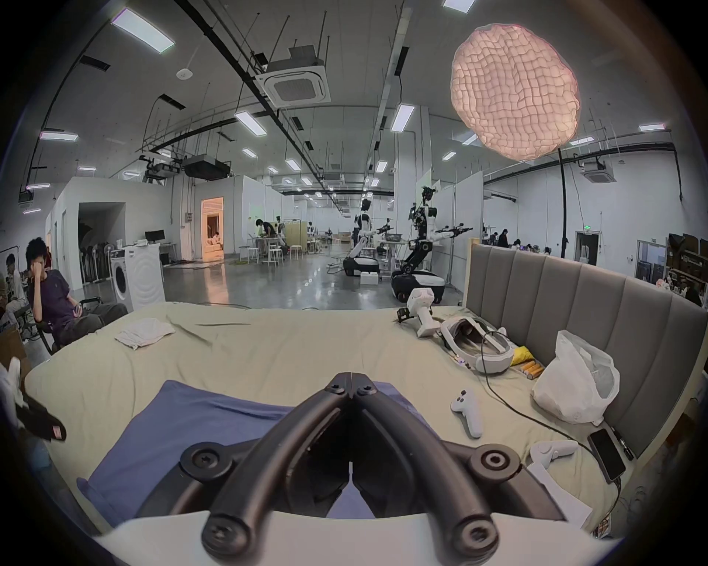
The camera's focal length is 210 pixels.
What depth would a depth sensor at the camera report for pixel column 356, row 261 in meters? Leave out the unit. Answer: 3.94
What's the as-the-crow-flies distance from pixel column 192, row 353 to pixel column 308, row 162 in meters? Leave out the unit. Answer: 7.66
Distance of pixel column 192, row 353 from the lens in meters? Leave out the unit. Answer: 0.54
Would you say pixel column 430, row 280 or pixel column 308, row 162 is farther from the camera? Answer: pixel column 308, row 162
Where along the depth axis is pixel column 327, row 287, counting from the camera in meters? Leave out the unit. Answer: 3.35
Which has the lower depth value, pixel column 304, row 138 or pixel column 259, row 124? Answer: pixel column 259, row 124
